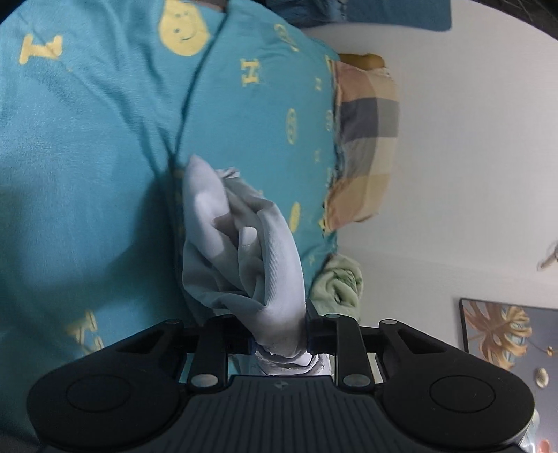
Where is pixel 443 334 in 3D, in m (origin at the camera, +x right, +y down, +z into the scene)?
(0.796, 0.446, 1.073)

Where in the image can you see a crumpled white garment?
(244, 251)

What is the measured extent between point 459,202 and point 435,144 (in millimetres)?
363

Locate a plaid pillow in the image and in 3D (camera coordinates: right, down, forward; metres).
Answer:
(366, 139), at (0.334, -0.420, 0.951)

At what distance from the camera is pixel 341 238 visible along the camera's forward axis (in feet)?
5.28

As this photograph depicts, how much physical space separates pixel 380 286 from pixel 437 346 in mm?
1391

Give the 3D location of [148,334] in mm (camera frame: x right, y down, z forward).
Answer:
(-50, 33, 84)

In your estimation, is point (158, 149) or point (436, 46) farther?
point (436, 46)

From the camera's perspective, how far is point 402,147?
1.15 meters

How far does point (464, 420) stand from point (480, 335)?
4.701ft

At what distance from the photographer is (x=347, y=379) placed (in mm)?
62

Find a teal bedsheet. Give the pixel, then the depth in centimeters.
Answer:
[87,157], 13.0 centimeters

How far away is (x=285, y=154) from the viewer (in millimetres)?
492

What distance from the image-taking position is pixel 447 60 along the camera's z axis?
0.80 meters

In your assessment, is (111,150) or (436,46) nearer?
(111,150)

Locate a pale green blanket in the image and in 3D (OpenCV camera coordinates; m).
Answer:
(338, 279), at (0.220, 0.135, 1.014)

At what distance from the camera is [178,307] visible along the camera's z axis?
0.807ft

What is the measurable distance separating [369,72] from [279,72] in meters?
0.68

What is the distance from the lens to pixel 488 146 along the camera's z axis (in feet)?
3.13

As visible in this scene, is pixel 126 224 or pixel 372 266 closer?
pixel 126 224

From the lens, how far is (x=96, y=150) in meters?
0.13
